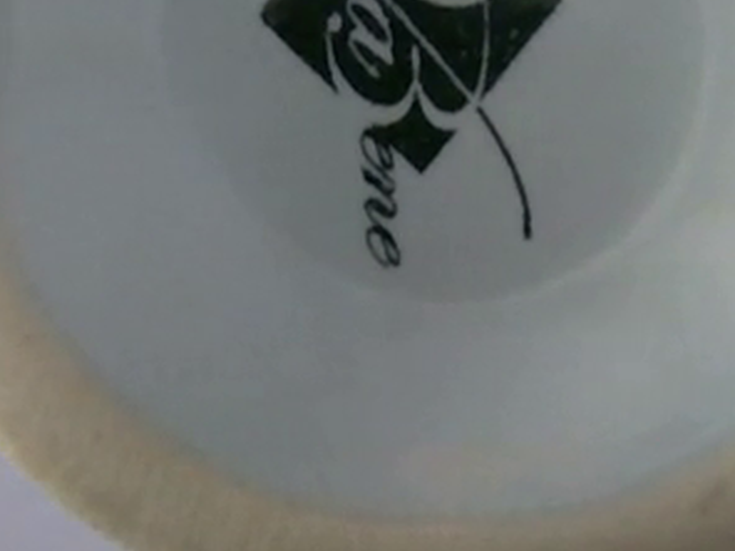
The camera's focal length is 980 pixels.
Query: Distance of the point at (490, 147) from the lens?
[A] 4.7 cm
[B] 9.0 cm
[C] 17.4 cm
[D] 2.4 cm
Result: [B]
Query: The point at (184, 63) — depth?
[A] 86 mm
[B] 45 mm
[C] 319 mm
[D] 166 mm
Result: [A]
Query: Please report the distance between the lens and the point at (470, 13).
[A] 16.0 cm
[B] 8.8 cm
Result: [B]
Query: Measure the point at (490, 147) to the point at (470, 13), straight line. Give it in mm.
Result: 12 mm
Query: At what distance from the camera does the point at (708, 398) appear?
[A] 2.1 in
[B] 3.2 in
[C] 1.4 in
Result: [B]
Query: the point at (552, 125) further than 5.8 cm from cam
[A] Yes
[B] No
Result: [A]
